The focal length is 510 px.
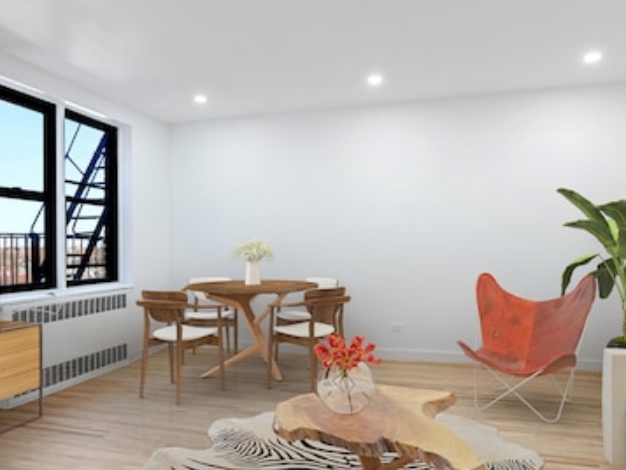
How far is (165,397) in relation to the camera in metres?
4.16

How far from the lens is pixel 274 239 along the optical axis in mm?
5967

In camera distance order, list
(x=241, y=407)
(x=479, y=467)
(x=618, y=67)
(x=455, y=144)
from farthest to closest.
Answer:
(x=455, y=144) > (x=618, y=67) > (x=241, y=407) > (x=479, y=467)

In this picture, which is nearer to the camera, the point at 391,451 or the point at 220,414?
the point at 391,451

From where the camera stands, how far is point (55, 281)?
4665mm

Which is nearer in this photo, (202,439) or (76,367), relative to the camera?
(202,439)

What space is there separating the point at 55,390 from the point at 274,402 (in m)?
1.98

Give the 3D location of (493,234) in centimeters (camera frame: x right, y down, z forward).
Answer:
(185, 0, 532)

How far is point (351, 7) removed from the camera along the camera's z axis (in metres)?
3.35

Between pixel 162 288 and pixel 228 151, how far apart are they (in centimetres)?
186

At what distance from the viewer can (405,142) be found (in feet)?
18.4

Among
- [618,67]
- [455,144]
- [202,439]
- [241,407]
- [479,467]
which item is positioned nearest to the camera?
[479,467]

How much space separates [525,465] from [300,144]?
4067mm

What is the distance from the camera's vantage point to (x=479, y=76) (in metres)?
4.79

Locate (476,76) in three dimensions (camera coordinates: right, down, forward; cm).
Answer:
(148, -145, 479)

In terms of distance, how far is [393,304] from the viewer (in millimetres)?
5565

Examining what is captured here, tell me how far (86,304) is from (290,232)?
2324 millimetres

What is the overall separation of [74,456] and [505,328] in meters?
3.37

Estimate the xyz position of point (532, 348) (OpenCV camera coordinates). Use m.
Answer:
(1.75, 0.92, 4.12)

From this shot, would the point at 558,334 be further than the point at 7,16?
Yes

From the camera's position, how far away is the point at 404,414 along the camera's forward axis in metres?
2.11

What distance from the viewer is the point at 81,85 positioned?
4835 millimetres

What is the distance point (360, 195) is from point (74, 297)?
3131mm
